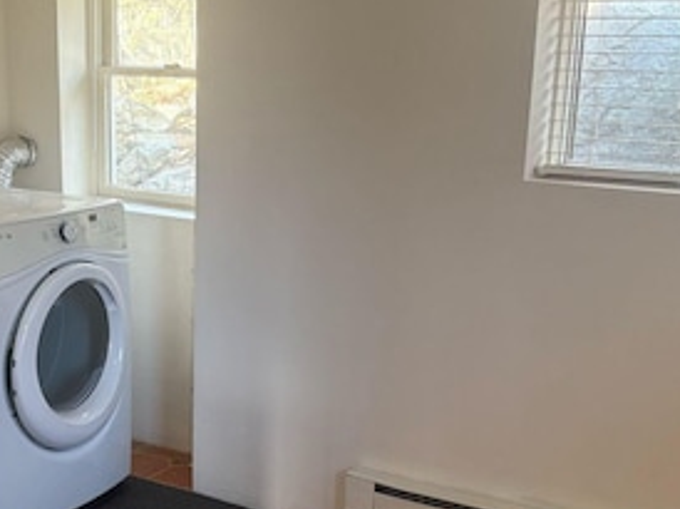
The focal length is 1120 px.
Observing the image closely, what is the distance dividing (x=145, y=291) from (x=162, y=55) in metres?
0.85

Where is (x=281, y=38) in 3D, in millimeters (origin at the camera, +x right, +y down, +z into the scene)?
(-173, -615, 3267)

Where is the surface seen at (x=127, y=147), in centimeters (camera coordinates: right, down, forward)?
(-80, -40, 419)

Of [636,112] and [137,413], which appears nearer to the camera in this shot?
[636,112]

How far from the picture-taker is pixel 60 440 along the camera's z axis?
3221 mm

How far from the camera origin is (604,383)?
3012mm

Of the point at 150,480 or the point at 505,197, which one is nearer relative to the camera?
the point at 505,197

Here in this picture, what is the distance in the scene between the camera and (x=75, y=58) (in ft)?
13.4

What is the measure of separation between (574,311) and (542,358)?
0.16 metres

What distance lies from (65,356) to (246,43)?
1.10 metres

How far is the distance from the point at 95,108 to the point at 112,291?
1042 millimetres

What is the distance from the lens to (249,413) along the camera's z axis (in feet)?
11.5

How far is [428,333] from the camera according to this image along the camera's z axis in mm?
3209

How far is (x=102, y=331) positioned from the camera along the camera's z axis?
349 centimetres

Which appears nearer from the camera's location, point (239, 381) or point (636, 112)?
point (636, 112)

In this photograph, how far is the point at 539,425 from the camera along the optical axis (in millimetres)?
3103

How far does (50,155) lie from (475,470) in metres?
1.96

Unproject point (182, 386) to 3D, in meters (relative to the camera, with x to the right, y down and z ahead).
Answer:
(-0.57, 0.48, 4.02)

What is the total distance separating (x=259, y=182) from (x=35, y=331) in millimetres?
801

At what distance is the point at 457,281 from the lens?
315 centimetres

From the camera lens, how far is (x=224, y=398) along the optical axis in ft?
11.6
